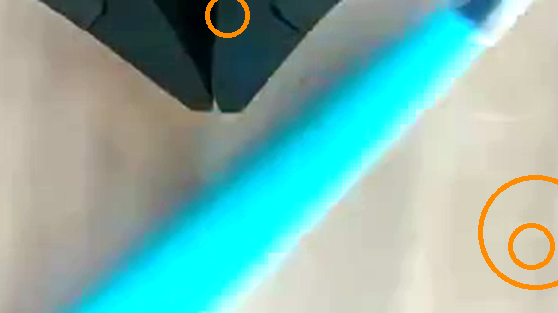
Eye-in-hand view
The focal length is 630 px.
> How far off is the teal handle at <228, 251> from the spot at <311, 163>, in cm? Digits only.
2.2
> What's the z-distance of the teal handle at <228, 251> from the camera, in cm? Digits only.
11.6
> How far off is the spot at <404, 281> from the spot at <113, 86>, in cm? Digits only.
7.0
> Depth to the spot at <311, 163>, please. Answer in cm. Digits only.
11.7
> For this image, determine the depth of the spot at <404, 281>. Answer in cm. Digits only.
12.8
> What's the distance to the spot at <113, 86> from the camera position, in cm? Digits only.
12.3
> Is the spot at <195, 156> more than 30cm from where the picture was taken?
nope
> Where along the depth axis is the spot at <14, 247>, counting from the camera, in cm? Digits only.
12.2
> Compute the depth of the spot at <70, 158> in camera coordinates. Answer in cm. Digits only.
12.3
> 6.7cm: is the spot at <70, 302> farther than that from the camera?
yep
